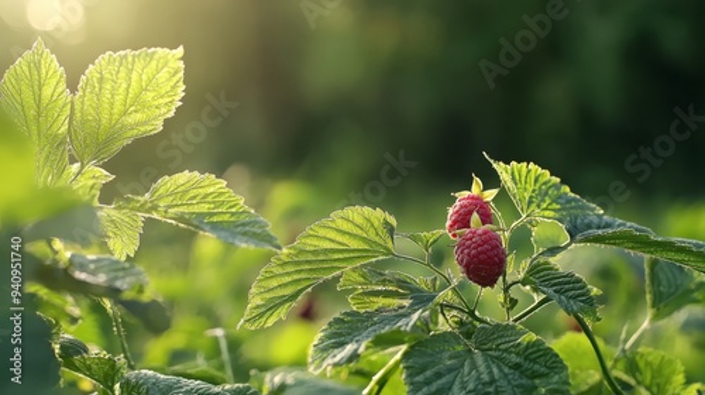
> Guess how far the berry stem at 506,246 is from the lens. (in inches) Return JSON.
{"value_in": 25.2}
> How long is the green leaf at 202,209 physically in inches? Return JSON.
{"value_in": 2.3}
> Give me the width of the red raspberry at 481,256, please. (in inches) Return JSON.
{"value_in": 0.7}
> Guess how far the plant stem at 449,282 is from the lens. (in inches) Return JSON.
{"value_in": 24.5}
